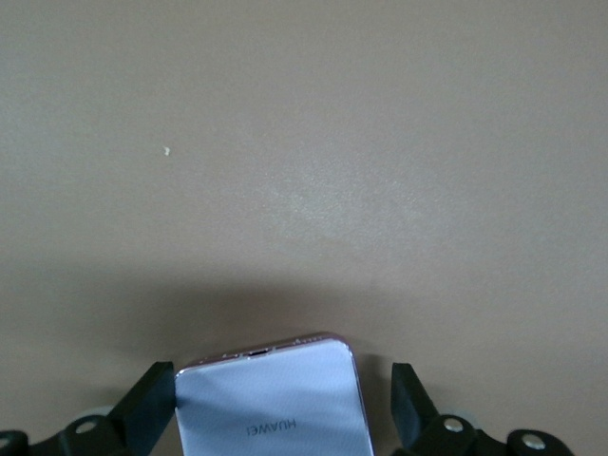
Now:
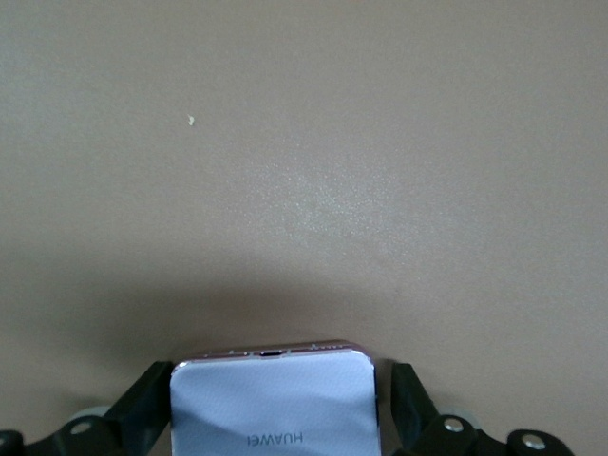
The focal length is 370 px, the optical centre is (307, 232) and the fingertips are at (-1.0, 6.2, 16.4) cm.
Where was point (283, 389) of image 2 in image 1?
[273, 383]
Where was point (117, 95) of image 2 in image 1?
[97, 136]
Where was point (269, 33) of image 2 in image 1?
[229, 62]
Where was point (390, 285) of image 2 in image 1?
[366, 278]
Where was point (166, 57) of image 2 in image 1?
[138, 96]
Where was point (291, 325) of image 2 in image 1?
[278, 323]
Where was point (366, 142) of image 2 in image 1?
[329, 150]
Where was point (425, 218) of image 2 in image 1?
[391, 214]
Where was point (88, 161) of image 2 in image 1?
[79, 198]
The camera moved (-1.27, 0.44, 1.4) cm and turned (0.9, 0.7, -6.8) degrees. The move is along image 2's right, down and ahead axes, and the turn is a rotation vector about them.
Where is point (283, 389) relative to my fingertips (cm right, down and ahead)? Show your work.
Same point in image 1: (273, 383)
Lens distortion: small
Without the rotation = (273, 383) rotated by (-0.9, -0.7, 6.8) degrees = (250, 385)
Shift in x = 250 − 283 = -33 px
Pixels from centre = 250 − 307 = -57 px
Depth = (focal length × move right − pixels from centre × move ahead) / shift = (370 × (-1.27) − (-57) × 1.4) / (-33) = (-469.9 − (-79.8)) / (-33) = -390.1 / (-33) = 11.8 cm
Right of the camera = (x − centre x) × depth / focal length = (283 − 307) × 11.8 / 370 = -0.8 cm
Down from the camera = (y − centre y) × depth / focal length = (389 − 232) × 11.8 / 370 = 5.0 cm
From the fingertips = (right, down, depth) − fingertips = (-0.8, 5.0, 11.8) − (-1.0, 6.2, 16.4) = (0.2, -1.2, -4.6) cm
Between the fingers? maybe
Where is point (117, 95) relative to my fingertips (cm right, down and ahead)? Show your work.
Same point in image 1: (97, 136)
Lens distortion: small
Without the rotation = (97, 136) rotated by (-0.9, -0.7, 6.8) degrees = (105, 117)
Shift in y = 117 − 95 = 22 px
Pixels from centre = 117 − 232 = -115 px
Depth = (focal length × move down − pixels from centre × move ahead) / shift = (370 × 0.44 − (-115) × 1.4) / 22 = (162.8 − (-161)) / 22 = 323.8 / 22 = 14.7 cm
Right of the camera = (x − centre x) × depth / focal length = (117 − 307) × 14.7 / 370 = -7.5 cm
Down from the camera = (y − centre y) × depth / focal length = (95 − 232) × 14.7 / 370 = -5.4 cm
From the fingertips = (right, down, depth) − fingertips = (-7.5, -5.4, 14.7) − (-1.0, 6.2, 16.4) = (-6.5, -11.6, -1.7) cm
Between the fingers? no
